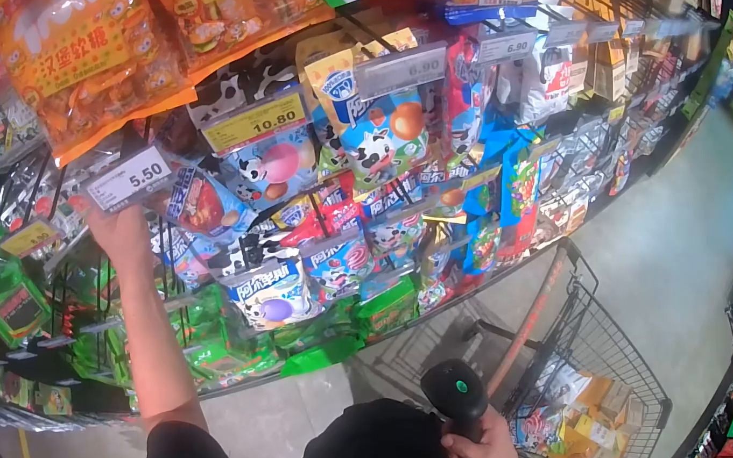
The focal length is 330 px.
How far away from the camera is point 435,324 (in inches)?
56.12

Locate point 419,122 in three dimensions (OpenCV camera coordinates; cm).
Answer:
(8.2, -15.4, 46.6)

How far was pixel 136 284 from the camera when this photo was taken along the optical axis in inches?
11.58

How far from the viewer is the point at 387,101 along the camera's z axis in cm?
43.4

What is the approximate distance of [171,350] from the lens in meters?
0.334

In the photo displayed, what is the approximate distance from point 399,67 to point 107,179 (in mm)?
302

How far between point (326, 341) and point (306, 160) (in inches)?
31.36

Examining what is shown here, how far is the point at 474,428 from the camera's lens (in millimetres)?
327

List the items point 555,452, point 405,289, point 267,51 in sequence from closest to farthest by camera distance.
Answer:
point 267,51 < point 555,452 < point 405,289

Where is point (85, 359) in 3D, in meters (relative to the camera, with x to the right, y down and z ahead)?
(-0.867, 0.440, 0.712)

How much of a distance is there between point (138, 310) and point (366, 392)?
1.182m

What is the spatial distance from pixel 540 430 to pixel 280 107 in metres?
1.031

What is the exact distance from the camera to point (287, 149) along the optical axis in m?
0.453

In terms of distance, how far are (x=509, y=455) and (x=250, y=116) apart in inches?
18.27

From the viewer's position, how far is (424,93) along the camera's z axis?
19.20 inches

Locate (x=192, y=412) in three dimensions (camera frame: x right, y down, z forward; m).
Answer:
(-0.223, 0.255, 0.355)

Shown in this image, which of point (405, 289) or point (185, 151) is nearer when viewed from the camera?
point (185, 151)

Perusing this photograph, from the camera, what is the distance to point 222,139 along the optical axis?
10.84 inches

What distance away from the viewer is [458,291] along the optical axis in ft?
4.252

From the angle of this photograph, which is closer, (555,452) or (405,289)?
(555,452)

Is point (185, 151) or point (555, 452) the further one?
point (555, 452)

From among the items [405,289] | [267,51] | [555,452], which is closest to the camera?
[267,51]

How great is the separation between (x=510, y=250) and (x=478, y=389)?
2.839 feet
